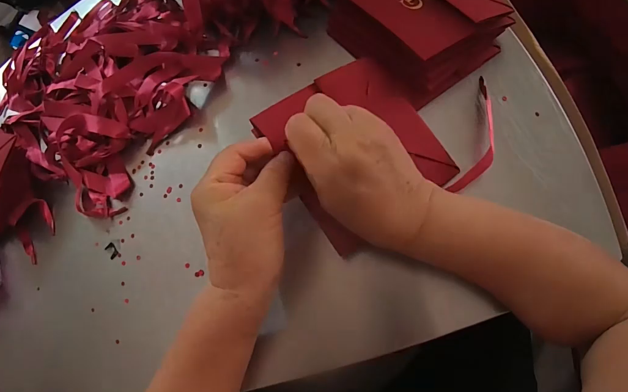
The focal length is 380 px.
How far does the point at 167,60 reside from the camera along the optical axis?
412mm

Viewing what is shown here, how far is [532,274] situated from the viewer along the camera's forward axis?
0.247 m

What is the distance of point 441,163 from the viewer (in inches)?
12.85

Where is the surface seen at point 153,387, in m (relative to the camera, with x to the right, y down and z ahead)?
(-0.128, 0.153, 0.255)

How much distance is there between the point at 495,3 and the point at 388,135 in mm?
224

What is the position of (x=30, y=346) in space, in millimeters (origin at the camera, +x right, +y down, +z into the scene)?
(-379, 190, 369)

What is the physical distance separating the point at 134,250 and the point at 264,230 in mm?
201

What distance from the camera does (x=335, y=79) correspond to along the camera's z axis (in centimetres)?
33.5

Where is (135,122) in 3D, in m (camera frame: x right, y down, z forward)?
(-0.203, -0.094, 0.401)

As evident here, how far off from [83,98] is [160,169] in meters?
0.183

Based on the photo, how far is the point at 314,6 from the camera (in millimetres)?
403

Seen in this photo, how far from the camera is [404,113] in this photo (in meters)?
0.338

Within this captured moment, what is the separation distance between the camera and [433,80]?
342 millimetres

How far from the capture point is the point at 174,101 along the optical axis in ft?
1.271

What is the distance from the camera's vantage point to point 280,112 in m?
0.314

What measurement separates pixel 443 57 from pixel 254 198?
8.97 inches
